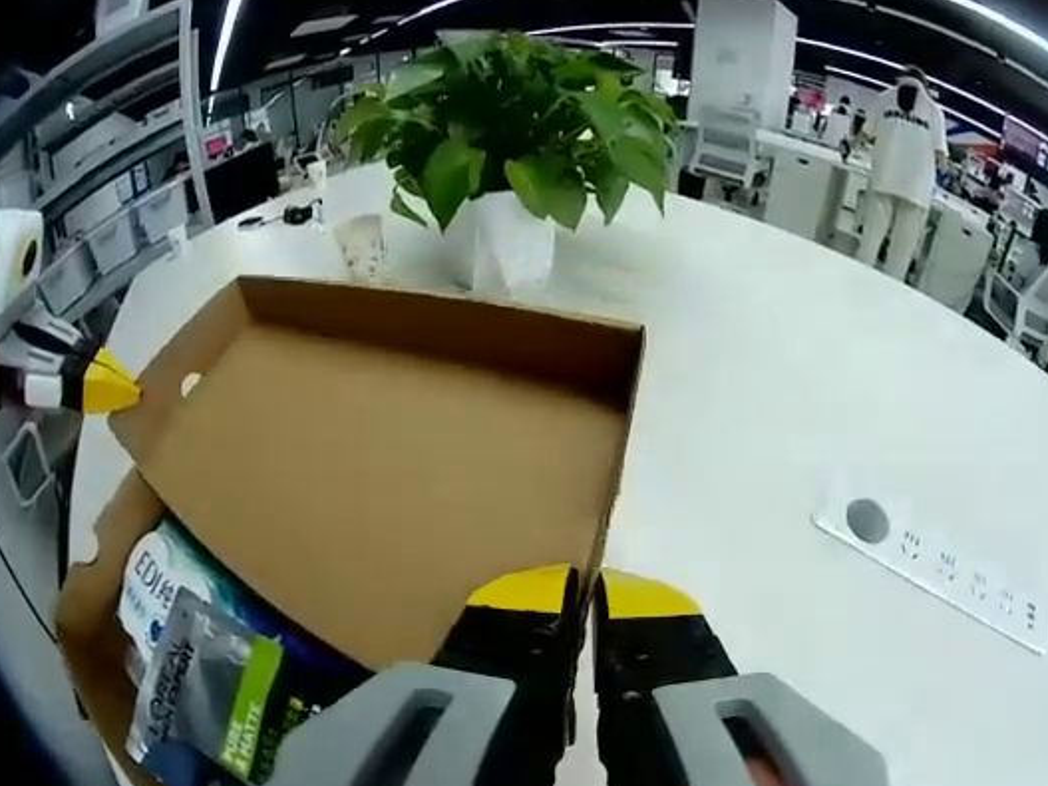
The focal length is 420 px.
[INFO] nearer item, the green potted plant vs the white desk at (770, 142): green potted plant
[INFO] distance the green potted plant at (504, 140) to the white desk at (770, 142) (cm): 284.5
